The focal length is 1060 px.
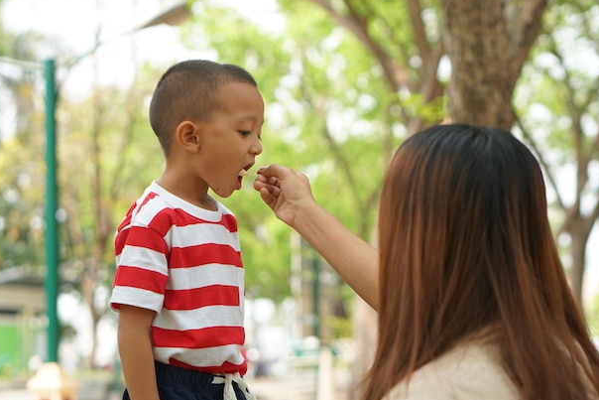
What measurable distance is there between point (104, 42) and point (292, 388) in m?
21.2

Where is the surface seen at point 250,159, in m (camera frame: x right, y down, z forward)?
(-0.12, -0.10, 2.58)

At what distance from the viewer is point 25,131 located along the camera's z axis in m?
31.1

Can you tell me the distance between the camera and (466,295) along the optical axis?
1770mm

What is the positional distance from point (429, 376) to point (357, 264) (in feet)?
3.06

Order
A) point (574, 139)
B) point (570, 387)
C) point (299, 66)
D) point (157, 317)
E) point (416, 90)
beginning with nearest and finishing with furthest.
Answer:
point (570, 387) < point (157, 317) < point (416, 90) < point (574, 139) < point (299, 66)

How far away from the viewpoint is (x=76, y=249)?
27.5 m

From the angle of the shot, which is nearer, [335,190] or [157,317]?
[157,317]

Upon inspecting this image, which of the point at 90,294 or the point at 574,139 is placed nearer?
the point at 574,139

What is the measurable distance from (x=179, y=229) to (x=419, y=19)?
9.23 meters

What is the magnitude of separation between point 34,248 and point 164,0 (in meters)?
26.8

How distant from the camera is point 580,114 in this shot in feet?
57.1

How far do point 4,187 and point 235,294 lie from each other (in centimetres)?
3114

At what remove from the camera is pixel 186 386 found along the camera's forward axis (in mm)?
2479

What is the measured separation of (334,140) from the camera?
22.7 m

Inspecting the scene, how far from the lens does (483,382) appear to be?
171 centimetres

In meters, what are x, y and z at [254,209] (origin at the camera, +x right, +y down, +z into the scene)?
(-1.35, 0.30, 31.80)

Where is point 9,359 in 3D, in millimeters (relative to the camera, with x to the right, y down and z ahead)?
(-10582, 5825, 38784)

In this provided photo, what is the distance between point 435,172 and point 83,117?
2386 centimetres

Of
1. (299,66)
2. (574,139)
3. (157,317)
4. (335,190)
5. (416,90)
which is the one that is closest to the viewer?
(157,317)

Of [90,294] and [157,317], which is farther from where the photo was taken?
[90,294]

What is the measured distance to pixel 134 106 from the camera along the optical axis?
24.5 m

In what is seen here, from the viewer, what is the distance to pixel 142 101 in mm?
24922
